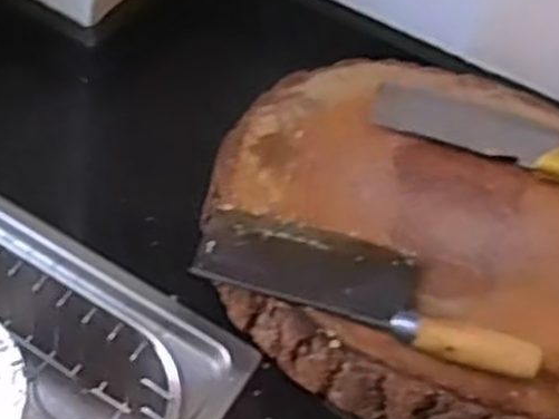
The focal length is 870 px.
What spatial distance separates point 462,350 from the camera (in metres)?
0.606

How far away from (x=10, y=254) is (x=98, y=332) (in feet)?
0.329

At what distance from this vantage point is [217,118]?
83.5 centimetres

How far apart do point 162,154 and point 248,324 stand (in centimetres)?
22.2

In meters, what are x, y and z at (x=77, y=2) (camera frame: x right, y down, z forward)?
(-0.185, -0.191, 0.794)

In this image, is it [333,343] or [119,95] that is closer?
[333,343]

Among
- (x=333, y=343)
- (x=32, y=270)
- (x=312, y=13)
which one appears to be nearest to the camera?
(x=333, y=343)

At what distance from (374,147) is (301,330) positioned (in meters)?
0.188

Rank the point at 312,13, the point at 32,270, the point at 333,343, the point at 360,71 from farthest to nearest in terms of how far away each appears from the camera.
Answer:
the point at 312,13
the point at 360,71
the point at 32,270
the point at 333,343

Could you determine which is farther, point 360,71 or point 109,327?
point 360,71

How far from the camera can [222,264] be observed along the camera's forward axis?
2.111 feet

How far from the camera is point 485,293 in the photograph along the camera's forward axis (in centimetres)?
66.8

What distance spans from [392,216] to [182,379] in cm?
20.5

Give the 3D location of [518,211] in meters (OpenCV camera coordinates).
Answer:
(0.183, 0.002, 0.725)

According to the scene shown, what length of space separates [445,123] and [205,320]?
10.55 inches

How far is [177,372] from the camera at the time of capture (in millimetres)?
654

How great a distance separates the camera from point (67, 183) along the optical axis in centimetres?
80.8

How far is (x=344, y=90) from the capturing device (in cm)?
77.5

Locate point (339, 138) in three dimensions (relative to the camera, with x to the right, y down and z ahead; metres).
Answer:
(0.048, -0.058, 0.741)

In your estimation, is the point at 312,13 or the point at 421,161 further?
the point at 312,13

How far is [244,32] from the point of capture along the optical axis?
884 millimetres

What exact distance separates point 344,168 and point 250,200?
0.291ft

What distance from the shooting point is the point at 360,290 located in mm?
637
